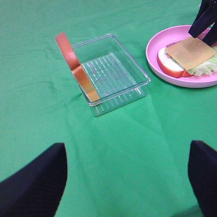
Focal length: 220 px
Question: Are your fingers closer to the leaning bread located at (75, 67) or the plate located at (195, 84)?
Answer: The leaning bread

